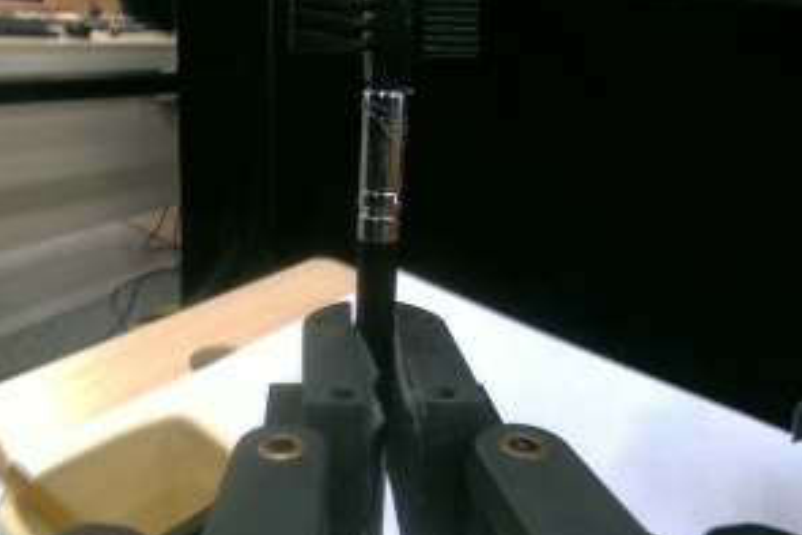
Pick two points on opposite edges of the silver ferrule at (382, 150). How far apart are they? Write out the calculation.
Physical size ≈ 2.2 cm
Edge pixels: (379, 241), (385, 91)
Size in pixels = √((385 − 379)² + (241 − 91)²) = 150 px
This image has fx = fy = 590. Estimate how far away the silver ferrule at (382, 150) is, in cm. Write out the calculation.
Depth = focal length × physical size ÷ size in pixels = 590 × 2.2 ÷ 150 = 8.7 cm
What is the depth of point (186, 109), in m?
1.273
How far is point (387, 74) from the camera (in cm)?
8.7
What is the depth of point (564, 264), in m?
1.098
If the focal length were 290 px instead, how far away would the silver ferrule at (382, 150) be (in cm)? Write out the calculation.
Depth = focal length × physical size ÷ size in pixels = 290 × 2.2 ÷ 150 = 4.3 cm
